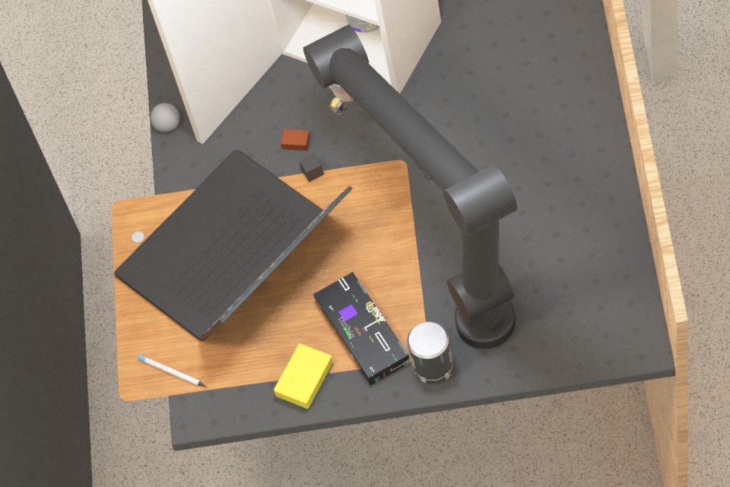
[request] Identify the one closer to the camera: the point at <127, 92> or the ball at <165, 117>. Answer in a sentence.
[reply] It looks like the ball at <165, 117> is nearer.
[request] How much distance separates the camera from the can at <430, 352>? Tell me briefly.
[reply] Estimated at 394 centimetres.
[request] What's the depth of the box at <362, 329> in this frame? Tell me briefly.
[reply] Around 407 centimetres.
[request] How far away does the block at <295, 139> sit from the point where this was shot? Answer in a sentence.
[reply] It's 430 centimetres away.
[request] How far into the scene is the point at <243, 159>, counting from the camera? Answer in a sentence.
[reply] It's roughly 431 centimetres from the lens.
